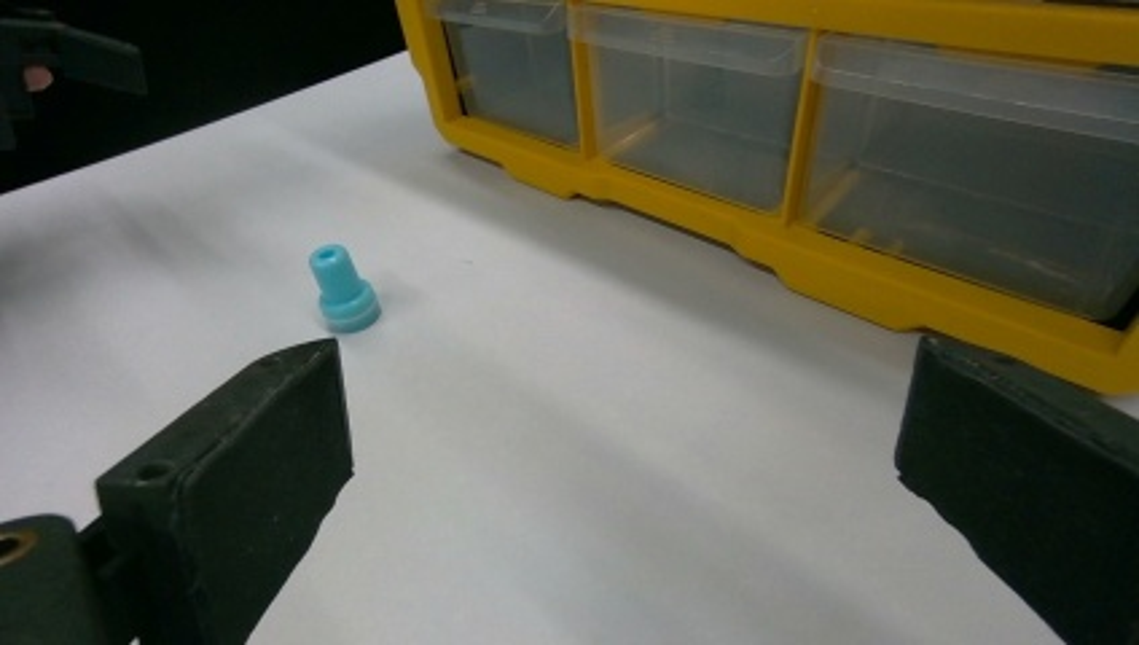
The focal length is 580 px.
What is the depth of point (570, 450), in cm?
20.9
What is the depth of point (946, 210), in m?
0.21
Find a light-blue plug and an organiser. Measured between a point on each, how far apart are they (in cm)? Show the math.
Light-blue plug: pixel (350, 302), depth ≈ 26.7 cm
Organiser: pixel (697, 79), depth ≈ 25.2 cm
Offset in the image plane ≈ 18.3 cm
Depth offset = 26.7 - 25.2 = 1.5 cm
Total distance = √(offset in the image plane² + depth offset²) = √(18.3² + 1.5²) = 18.4 cm
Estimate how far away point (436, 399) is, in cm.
23.5
